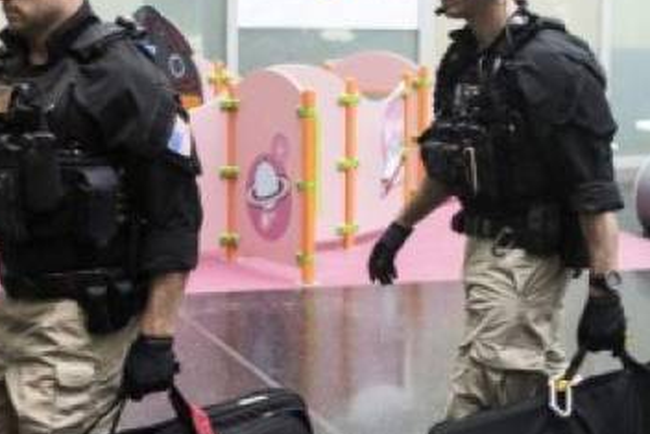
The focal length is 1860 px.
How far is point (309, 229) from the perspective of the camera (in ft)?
37.3

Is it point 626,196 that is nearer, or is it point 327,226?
point 327,226

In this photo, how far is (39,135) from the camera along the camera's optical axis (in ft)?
13.7

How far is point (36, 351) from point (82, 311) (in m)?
0.14

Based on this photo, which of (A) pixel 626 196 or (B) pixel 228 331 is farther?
(A) pixel 626 196

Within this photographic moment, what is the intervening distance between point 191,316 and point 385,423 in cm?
273

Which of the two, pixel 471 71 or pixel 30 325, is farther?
pixel 471 71

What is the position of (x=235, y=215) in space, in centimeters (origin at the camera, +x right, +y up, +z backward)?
(-58, 1, -1218)

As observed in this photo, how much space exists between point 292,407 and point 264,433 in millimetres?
121

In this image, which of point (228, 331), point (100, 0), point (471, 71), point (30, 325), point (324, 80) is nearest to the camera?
point (30, 325)

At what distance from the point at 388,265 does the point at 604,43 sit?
12.9 m

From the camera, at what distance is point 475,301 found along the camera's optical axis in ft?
16.6

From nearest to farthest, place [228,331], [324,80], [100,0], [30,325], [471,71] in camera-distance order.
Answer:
[30,325], [471,71], [228,331], [324,80], [100,0]

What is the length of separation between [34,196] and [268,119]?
764cm

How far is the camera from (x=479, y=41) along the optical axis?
5.16m

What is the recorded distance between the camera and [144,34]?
4508mm

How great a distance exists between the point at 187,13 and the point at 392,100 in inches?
183

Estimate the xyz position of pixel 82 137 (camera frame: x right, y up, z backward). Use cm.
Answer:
(-54, 18, -426)

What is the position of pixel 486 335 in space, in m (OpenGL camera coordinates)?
(0.44, -0.32, -5.01)

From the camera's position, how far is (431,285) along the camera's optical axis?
11.4m

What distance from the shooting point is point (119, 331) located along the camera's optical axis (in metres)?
4.38

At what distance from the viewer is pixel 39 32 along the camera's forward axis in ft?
14.2

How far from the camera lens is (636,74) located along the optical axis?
60.3ft
